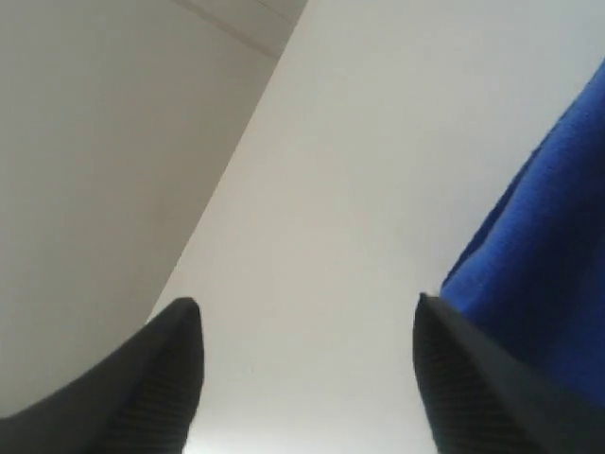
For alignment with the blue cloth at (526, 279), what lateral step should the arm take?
6.7 cm right.
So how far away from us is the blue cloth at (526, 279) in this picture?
14.3 cm.
